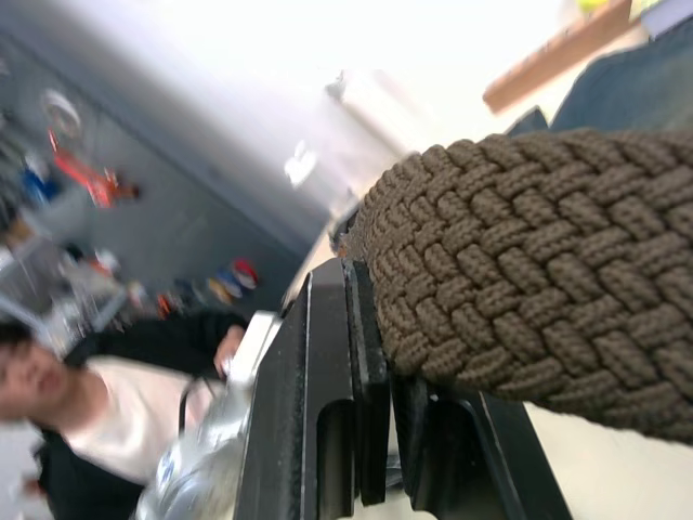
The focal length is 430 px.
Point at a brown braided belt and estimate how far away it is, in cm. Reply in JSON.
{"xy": [527, 259], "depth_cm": 5.5}
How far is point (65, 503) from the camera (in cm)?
83.4
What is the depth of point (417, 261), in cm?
6.1
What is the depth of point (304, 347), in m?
0.064
